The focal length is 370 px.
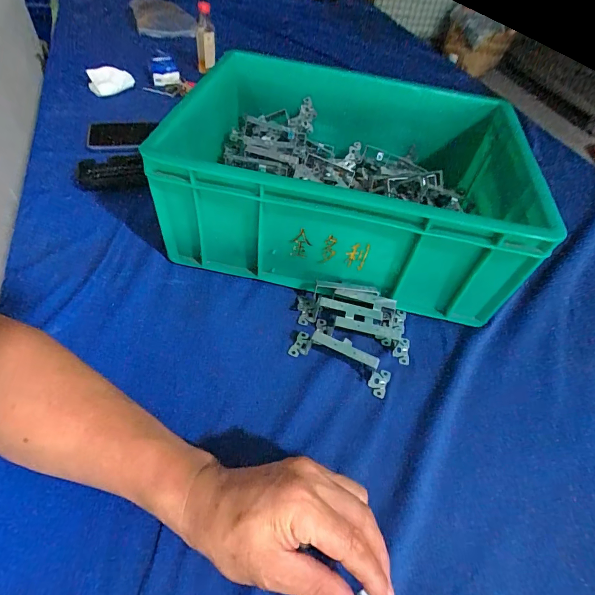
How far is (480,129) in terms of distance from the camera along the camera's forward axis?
1.774 feet

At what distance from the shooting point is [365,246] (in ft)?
1.271

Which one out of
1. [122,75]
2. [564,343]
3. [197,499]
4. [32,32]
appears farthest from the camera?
[32,32]

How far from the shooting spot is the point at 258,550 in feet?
0.733

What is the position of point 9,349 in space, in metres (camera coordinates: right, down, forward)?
(-0.220, 0.040, 0.284)

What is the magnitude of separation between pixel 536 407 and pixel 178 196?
0.419 m

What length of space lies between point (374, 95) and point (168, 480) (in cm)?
53.4

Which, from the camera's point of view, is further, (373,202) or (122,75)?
(122,75)

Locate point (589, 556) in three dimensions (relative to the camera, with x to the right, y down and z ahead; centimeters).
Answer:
(23.2, 20.5, 29.6)

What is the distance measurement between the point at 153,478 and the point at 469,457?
0.273 m

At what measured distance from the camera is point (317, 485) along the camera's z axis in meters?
0.246

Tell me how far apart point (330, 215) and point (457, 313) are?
194mm

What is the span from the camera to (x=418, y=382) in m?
0.391

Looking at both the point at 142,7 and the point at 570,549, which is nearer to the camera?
the point at 570,549

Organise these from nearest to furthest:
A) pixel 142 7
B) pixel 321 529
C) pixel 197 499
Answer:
pixel 321 529
pixel 197 499
pixel 142 7

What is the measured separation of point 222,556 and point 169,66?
0.809 metres

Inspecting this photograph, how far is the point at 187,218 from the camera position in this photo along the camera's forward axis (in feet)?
1.319

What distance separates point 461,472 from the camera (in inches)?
13.23

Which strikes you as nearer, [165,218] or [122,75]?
[165,218]

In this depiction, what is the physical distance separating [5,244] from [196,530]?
1.027 metres

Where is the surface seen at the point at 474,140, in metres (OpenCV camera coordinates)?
(0.263, -0.234, 0.555)

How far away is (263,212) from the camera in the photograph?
1.220 feet

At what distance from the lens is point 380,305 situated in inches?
16.38
